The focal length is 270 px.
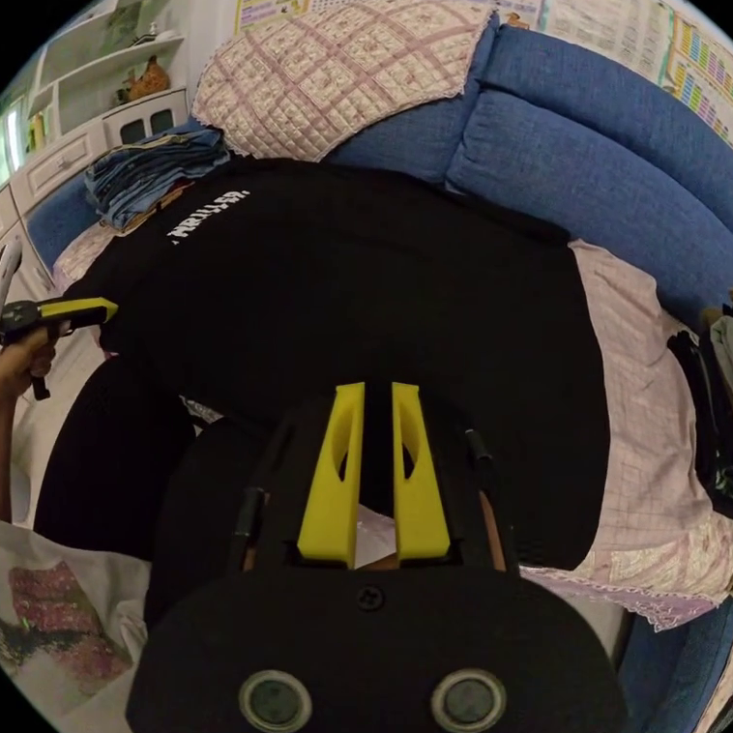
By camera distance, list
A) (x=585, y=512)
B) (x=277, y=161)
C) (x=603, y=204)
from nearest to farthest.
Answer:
(x=585, y=512) → (x=603, y=204) → (x=277, y=161)

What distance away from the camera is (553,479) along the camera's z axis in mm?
243

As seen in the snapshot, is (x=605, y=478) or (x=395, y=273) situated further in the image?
(x=395, y=273)

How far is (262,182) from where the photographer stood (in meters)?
0.659

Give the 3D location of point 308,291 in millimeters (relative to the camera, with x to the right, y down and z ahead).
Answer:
(-83, -107, 382)

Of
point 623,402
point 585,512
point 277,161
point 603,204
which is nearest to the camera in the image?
point 585,512

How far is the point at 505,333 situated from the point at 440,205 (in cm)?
43.2

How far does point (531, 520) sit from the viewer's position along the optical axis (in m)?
0.225

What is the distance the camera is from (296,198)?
0.575 meters

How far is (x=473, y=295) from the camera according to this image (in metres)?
0.388

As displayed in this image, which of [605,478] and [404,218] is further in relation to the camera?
[404,218]

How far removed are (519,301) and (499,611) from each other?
450 mm

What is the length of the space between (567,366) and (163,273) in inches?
27.56

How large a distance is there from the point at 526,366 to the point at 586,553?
252 mm

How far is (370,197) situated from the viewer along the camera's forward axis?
58.9 centimetres

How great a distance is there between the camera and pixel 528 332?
0.355m

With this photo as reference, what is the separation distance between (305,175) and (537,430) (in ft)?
2.744

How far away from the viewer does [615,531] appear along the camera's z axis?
0.200 meters

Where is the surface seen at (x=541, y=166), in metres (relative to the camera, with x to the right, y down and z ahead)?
(0.403, -0.501, 0.478)

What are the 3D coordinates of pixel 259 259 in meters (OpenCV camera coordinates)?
(-0.181, -0.181, 0.428)

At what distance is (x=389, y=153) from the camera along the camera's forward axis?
651 mm

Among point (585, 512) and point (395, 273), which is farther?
point (395, 273)

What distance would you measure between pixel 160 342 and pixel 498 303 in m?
0.505
